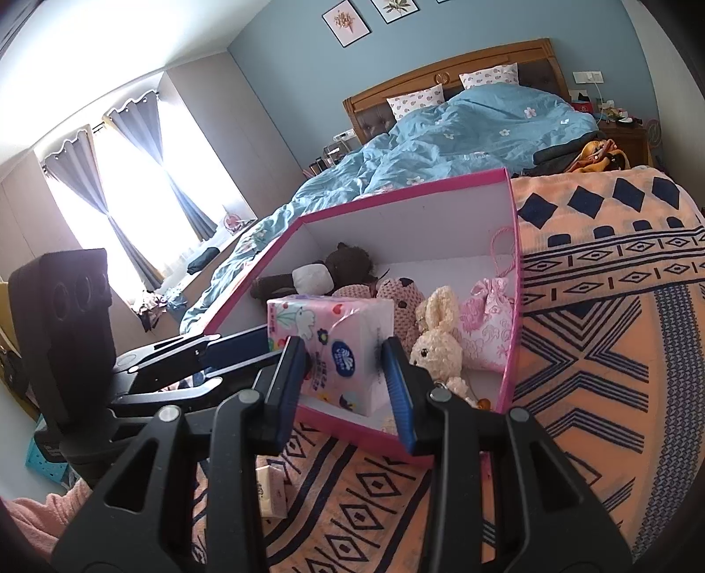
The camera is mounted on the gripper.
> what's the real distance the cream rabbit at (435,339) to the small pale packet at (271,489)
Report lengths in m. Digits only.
0.191
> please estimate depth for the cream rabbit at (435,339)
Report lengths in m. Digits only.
0.178
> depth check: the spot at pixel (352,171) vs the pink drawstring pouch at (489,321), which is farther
spot at pixel (352,171)
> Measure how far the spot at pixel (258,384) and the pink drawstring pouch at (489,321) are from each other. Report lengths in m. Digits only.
0.175
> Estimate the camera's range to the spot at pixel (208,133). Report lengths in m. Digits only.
2.045
